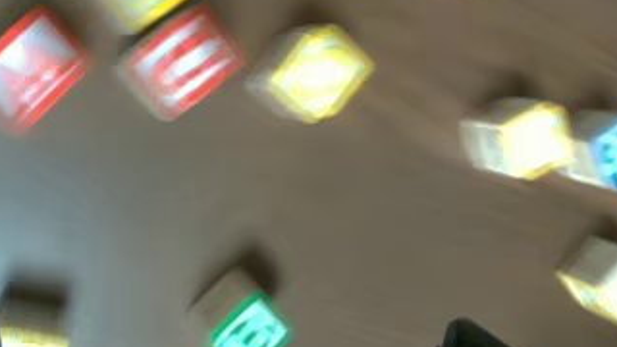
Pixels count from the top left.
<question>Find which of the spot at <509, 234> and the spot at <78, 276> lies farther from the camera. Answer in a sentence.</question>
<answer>The spot at <509, 234> is deeper.</answer>
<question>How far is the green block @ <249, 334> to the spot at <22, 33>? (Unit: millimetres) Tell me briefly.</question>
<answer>Best guess: 159 mm.</answer>
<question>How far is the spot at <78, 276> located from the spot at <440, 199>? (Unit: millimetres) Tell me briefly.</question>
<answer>Roughly 189 mm.</answer>
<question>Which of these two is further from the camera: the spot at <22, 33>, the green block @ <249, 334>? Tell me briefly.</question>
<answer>The green block @ <249, 334>, by depth.</answer>
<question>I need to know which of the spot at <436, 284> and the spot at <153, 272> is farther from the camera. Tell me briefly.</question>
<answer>Farther: the spot at <436, 284></answer>
